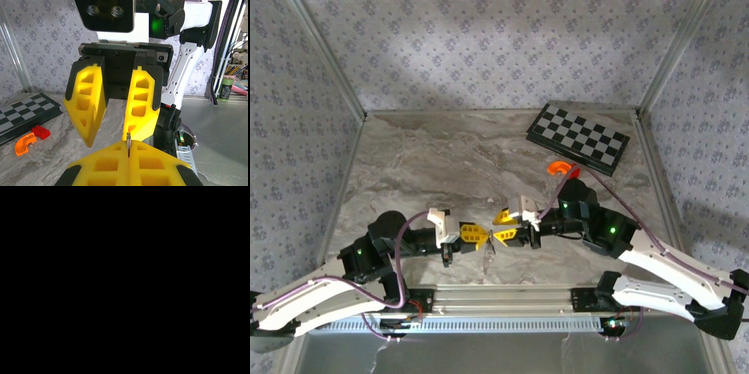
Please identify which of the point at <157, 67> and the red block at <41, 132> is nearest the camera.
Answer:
The point at <157, 67> is nearer.
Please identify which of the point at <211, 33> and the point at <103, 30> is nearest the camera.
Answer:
The point at <103, 30> is nearer.
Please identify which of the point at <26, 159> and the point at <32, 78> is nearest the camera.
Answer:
The point at <26, 159> is nearer.
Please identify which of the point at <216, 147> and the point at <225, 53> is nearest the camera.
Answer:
The point at <216, 147> is nearer.
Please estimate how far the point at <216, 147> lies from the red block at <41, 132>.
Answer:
Somewhere around 60.2 cm.
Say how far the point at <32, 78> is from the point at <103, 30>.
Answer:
That's roughly 91.1 cm.
